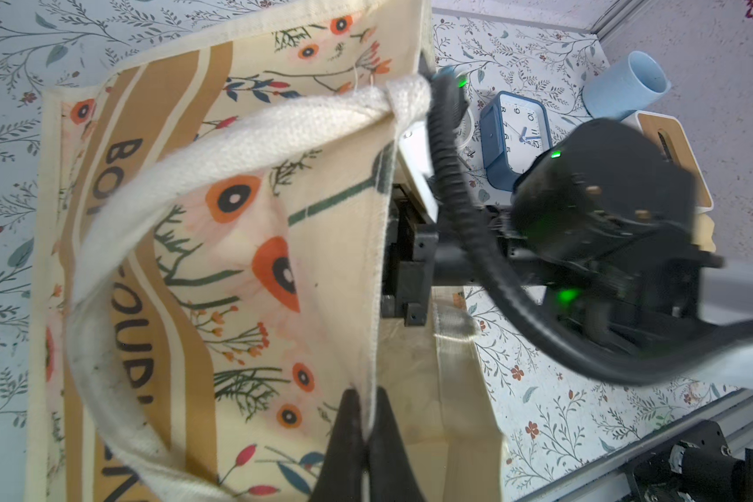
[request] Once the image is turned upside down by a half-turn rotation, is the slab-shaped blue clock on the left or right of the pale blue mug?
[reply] right
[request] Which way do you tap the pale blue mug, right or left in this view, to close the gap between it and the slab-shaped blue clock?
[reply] left
